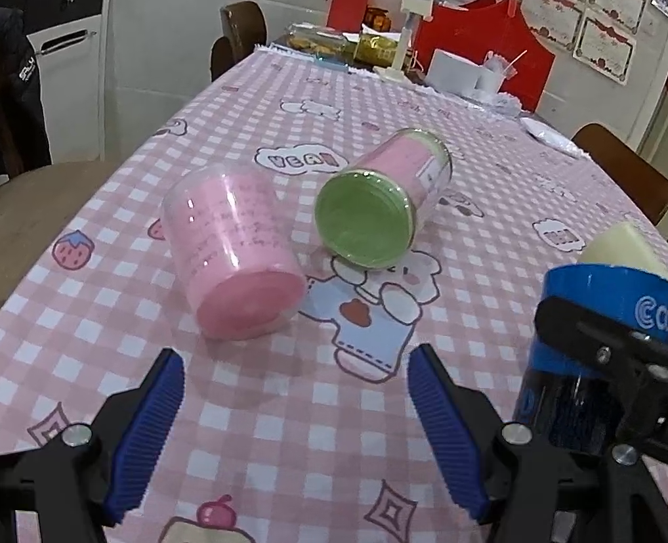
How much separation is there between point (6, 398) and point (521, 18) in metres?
1.282

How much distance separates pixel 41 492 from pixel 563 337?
0.502 feet

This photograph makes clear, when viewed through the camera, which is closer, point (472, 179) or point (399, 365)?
point (399, 365)

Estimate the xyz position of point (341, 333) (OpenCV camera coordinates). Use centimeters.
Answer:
(0.4, 3.4, 22.1)

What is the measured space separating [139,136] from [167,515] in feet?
5.038

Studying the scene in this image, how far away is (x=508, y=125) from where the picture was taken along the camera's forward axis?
784 millimetres

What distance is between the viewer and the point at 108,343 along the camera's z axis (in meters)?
0.170

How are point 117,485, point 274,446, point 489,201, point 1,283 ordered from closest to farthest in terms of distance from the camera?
point 117,485, point 274,446, point 489,201, point 1,283

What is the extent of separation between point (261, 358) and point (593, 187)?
2.350 ft

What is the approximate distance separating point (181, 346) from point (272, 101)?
0.387m

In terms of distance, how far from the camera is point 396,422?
18.6cm

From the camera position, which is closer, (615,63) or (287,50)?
(287,50)

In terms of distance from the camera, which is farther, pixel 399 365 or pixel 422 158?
pixel 422 158

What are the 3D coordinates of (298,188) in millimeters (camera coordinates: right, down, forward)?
(-29, -68, 326)

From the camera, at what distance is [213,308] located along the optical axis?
0.557 ft

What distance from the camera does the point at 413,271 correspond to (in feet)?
0.928

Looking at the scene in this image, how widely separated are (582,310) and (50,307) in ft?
0.777

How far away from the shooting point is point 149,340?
0.179 metres

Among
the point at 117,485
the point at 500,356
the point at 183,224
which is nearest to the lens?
the point at 117,485

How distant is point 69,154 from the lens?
1.167 m

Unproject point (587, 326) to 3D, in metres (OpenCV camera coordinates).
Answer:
(0.086, 0.019, 0.117)

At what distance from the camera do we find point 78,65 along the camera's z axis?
102.4cm

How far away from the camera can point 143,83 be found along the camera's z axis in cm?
122.7
